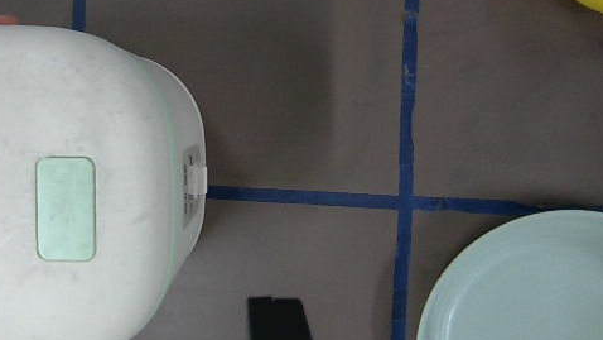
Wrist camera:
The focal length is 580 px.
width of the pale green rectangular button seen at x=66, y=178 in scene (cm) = 2.5
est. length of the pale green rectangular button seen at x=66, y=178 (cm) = 4.4
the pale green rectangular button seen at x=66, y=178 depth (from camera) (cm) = 25.1
